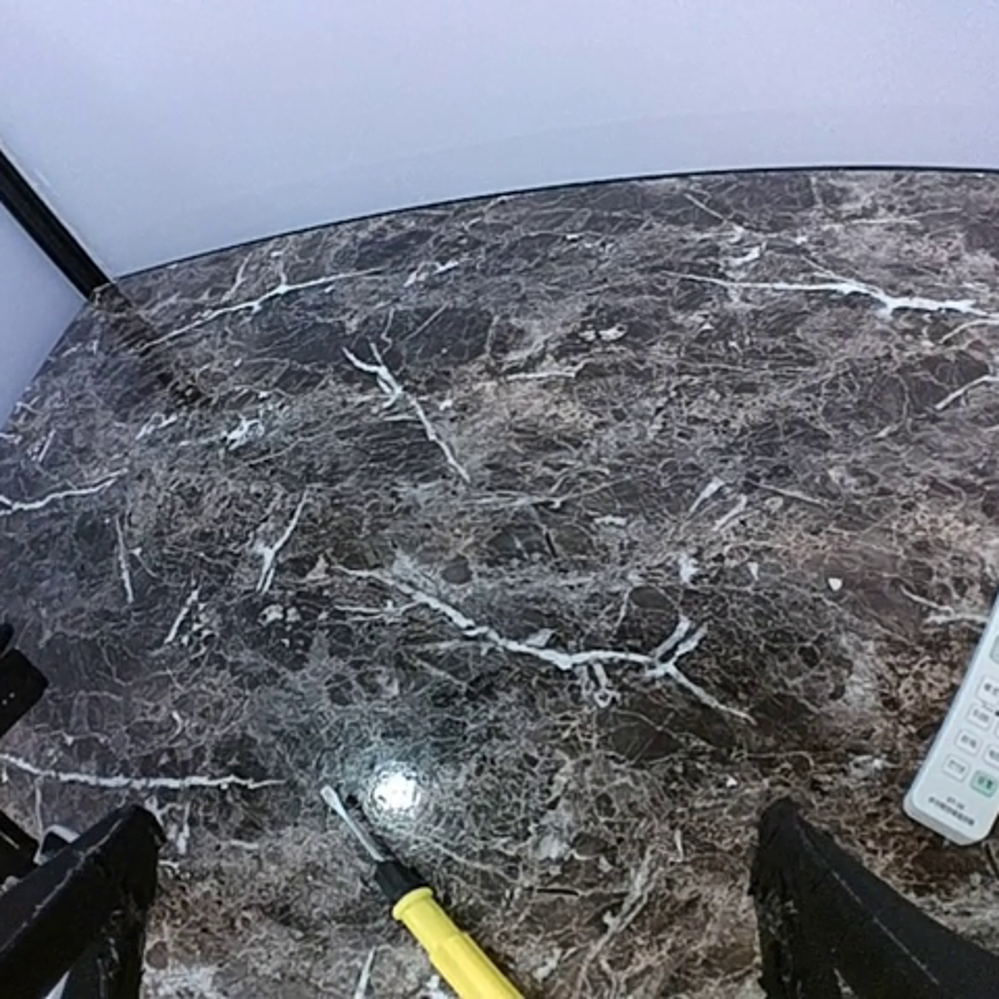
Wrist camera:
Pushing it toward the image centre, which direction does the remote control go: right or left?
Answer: left
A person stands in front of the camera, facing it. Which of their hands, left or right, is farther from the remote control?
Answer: right
